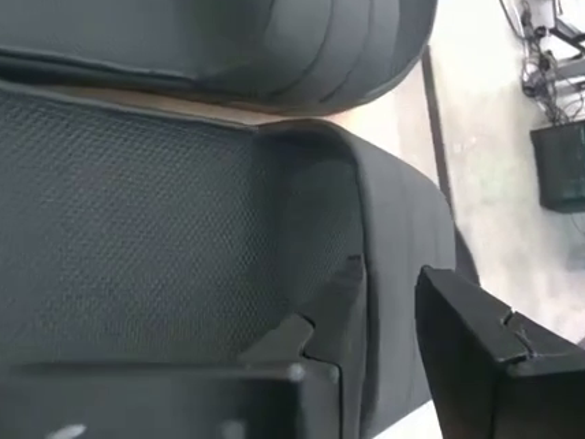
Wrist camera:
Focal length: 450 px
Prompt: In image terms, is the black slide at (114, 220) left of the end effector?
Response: yes

